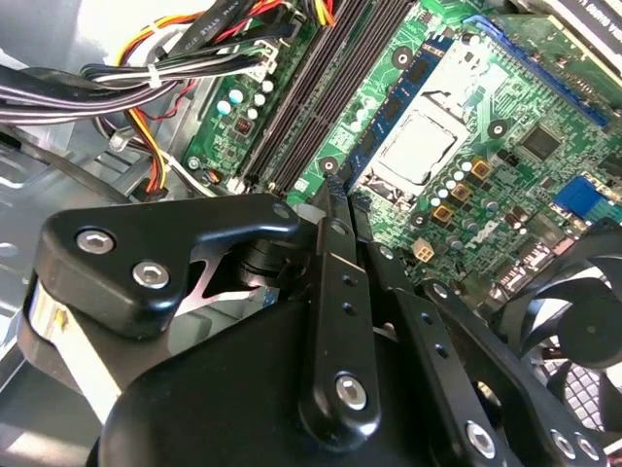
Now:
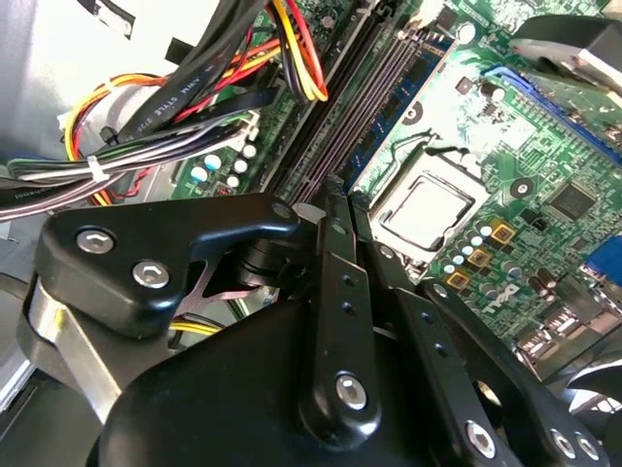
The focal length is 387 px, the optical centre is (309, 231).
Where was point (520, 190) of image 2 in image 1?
[496, 131]
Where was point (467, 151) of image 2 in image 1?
[451, 94]
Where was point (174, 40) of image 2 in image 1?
out of view
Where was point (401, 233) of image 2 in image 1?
[394, 167]
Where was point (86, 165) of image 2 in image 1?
[147, 71]
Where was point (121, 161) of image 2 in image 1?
[174, 70]
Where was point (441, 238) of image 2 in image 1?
[428, 173]
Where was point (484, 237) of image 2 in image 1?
[465, 173]
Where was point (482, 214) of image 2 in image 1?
[463, 153]
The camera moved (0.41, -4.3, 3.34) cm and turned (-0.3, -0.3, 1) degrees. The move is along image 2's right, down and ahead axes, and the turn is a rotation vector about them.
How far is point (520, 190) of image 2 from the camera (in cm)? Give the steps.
Match in image 1: (496, 131)
Lens distortion: small
With the camera's turn undone = (496, 131) rotated by (0.3, 0.3, -1) degrees = (497, 125)
Parallax in y = 125 - 190 = -65 px
Pixels from centre = 125 - 231 = -106 px
Depth = (focal length × move down - pixels from centre × move ahead) / parallax = (387 × (-4.3) - (-106) × 3.34) / (-65) = (-1664.1 - (-354.04)) / (-65) = -1310.06 / (-65) = 20.2 cm
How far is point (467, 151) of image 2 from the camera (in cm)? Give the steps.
Match in image 1: (451, 94)
Lens distortion: small
With the camera's turn undone = (451, 94) rotated by (0.3, 0.3, -1) degrees = (451, 89)
Parallax in y = 89 - 151 = -62 px
Pixels from centre = 89 - 231 = -142 px
Depth = (focal length × move down - pixels from centre × move ahead) / parallax = (387 × (-4.3) - (-142) × 3.34) / (-62) = (-1664.1 - (-474.28)) / (-62) = -1189.82 / (-62) = 19.2 cm
